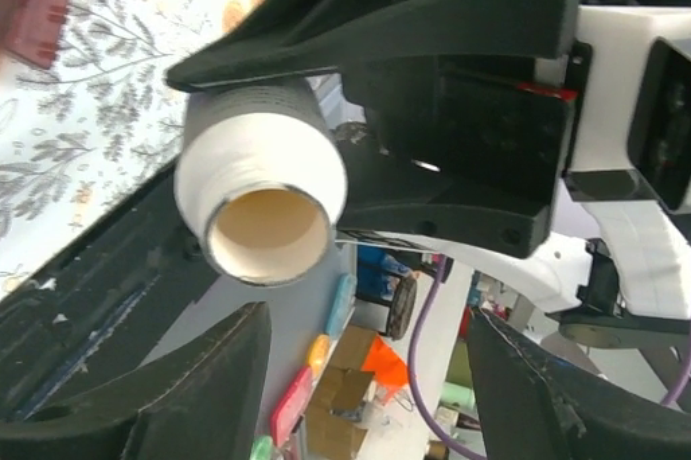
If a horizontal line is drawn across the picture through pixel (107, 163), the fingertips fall below it.
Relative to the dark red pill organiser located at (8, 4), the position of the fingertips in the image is lower.
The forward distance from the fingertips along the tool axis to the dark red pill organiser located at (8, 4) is 13 centimetres.
